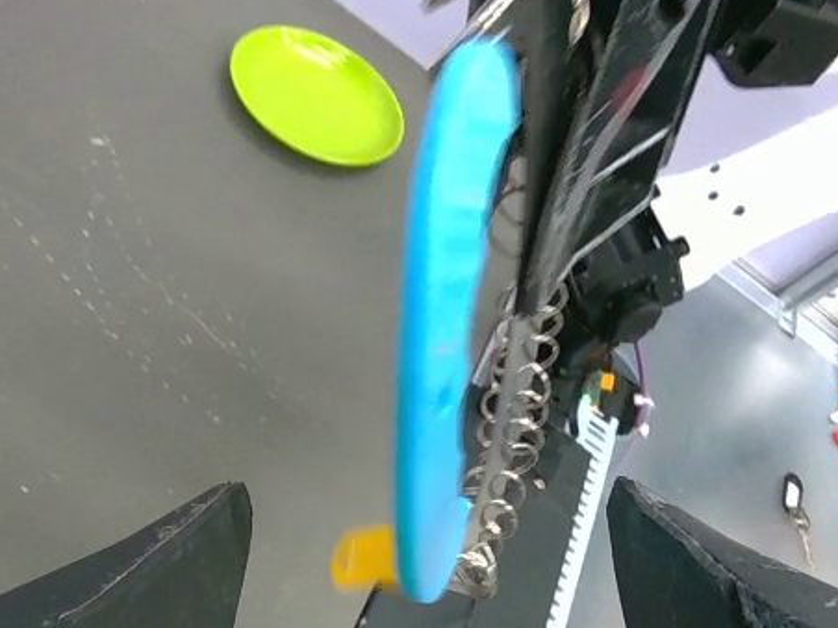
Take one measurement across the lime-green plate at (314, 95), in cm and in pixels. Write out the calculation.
True size ≈ 15.1 cm
Edge pixels: (233, 54), (402, 138)
Size in the image = sqrt((402 - 233)^2 + (138 - 54)^2) = 189 px
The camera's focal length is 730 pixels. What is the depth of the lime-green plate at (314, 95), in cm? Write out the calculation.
Distance = focal length * true size / size in the image = 730 * 15.1 / 189 = 58.3 cm
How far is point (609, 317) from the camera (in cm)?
49.0
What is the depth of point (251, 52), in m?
0.590
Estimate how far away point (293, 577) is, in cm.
41.7
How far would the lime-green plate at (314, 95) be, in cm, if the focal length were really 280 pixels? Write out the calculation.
Distance = focal length * true size / size in the image = 280 * 15.1 / 189 = 22.4 cm
